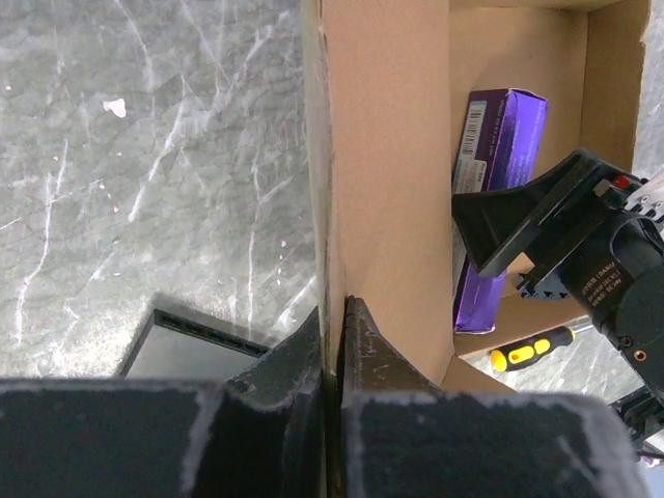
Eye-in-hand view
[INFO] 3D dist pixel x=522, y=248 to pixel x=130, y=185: 250 mm
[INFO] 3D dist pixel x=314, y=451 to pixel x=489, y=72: 350 mm
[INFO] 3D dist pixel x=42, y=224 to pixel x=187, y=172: 89 mm
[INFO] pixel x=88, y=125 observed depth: 273 mm
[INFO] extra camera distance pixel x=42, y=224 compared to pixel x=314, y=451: 208 mm
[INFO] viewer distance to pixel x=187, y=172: 298 mm
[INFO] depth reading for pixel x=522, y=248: 275 mm
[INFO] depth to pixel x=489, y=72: 347 mm
